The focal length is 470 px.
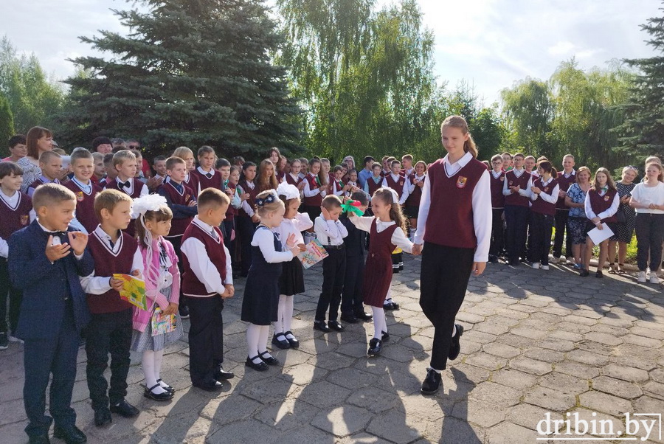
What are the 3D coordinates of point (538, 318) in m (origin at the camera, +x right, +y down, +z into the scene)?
(2.67, 1.25, 6.00)

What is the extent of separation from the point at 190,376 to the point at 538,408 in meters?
2.88

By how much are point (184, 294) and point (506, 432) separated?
8.85ft

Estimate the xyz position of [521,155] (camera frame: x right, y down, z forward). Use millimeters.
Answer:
(3867, -1344, 9469)

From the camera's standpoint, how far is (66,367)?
3105 mm

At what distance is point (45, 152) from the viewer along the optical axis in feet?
16.8

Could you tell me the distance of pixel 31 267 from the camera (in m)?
2.88

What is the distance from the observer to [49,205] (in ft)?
9.68

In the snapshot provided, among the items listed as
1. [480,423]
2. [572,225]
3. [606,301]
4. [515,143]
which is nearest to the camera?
[480,423]

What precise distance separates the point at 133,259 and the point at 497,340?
3.87 metres

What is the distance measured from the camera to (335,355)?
15.5 feet

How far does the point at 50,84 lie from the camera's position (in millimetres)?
49656

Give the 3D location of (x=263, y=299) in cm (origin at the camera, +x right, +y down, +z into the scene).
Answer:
(-63, 72, 429)

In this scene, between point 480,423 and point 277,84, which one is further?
point 277,84

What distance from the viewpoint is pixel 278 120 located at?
12734 mm

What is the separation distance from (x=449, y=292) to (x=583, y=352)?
2.01 metres

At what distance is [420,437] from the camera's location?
3.23 meters

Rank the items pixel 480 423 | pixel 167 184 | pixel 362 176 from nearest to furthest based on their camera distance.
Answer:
pixel 480 423 < pixel 167 184 < pixel 362 176

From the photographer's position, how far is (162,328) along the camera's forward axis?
370 centimetres

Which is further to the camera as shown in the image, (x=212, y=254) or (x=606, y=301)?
(x=606, y=301)

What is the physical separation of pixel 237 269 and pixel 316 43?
1333cm

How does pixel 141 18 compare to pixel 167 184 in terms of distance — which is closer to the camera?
pixel 167 184

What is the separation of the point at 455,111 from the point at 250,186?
16710mm
